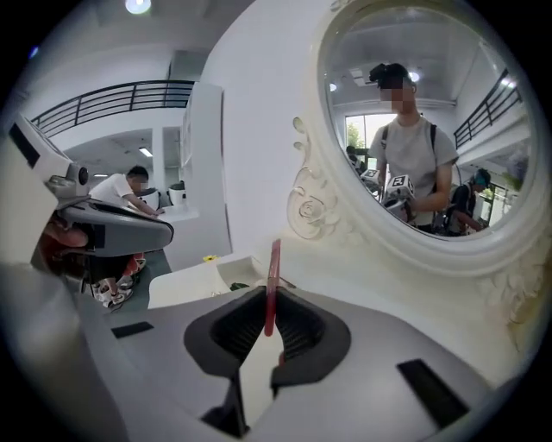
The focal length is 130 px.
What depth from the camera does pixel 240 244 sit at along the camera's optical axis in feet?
3.321

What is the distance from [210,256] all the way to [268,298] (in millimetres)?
778

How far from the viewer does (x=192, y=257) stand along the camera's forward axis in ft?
3.442

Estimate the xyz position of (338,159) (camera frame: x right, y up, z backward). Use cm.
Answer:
(12.5, 12.4, -21.9)

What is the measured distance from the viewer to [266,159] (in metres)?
0.527

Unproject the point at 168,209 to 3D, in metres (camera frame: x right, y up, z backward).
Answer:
(-1.265, 0.177, -1.330)

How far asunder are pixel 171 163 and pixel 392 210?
3.864 metres

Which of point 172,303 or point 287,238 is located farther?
point 287,238

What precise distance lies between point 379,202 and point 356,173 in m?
0.070

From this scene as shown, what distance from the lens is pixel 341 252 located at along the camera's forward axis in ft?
0.878

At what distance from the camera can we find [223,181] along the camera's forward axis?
1035mm

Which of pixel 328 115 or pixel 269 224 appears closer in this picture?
pixel 328 115

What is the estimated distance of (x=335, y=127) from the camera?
22.4cm

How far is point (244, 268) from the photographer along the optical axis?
331 mm

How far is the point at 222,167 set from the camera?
3.294 ft

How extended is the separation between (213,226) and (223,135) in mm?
763

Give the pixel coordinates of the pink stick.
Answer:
(274, 277)

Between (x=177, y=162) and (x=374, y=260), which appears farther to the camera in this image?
(x=177, y=162)
